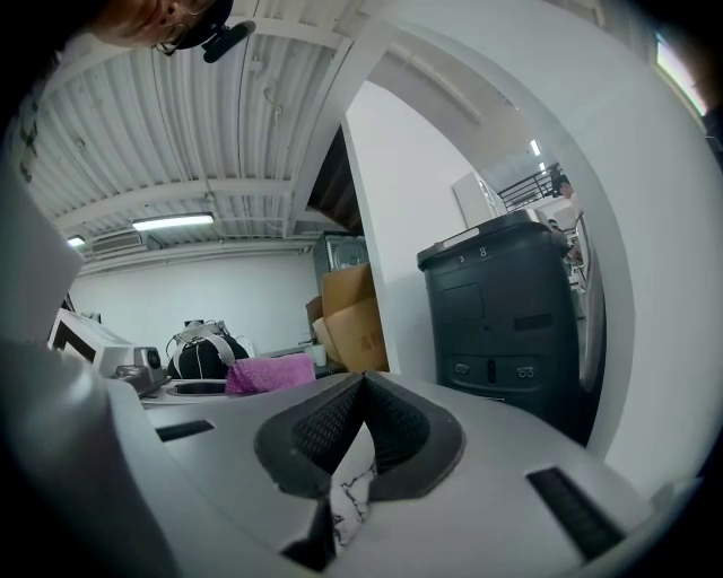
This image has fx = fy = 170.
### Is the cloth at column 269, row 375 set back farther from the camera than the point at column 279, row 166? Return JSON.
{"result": false}

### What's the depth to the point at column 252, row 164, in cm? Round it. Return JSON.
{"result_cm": 150}

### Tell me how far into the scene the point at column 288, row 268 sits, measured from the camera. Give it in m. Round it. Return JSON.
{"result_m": 3.28}

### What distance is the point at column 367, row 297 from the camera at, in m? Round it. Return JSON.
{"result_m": 1.07}

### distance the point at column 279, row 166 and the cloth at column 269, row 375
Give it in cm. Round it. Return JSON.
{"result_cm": 236}

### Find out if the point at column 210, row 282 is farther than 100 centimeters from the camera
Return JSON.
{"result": true}

